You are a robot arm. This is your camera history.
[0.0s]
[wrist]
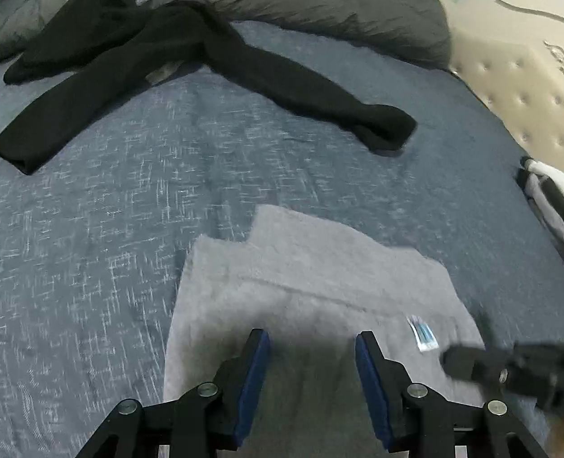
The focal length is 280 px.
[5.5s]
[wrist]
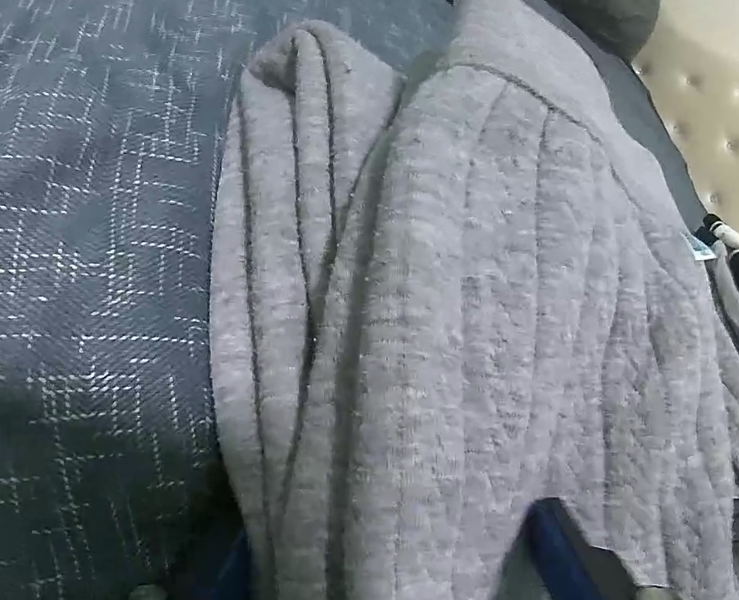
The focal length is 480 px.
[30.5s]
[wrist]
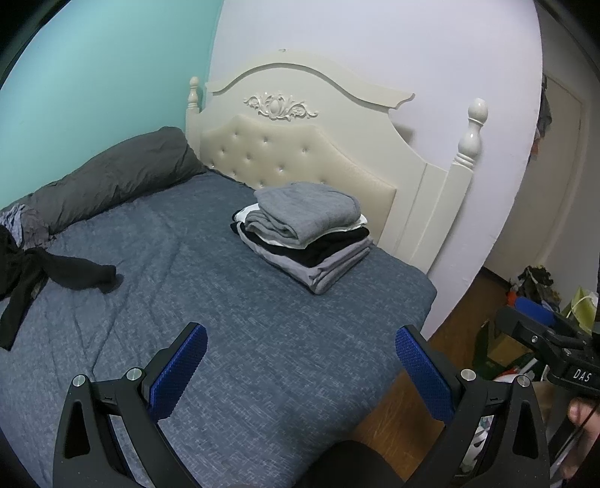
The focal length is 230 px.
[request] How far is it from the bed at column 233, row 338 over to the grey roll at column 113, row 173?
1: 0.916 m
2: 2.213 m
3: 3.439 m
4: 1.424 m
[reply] 1
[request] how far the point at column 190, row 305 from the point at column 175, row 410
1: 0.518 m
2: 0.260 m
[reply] 2
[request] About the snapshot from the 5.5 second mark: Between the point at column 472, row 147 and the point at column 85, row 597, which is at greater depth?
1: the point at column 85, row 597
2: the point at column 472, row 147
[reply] 2
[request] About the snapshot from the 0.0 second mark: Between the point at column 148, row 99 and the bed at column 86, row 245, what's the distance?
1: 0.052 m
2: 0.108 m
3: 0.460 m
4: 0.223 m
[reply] 4
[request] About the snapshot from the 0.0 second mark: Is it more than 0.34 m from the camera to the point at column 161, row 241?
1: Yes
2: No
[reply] 2
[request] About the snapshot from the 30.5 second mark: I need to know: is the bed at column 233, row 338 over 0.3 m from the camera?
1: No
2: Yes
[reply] 2
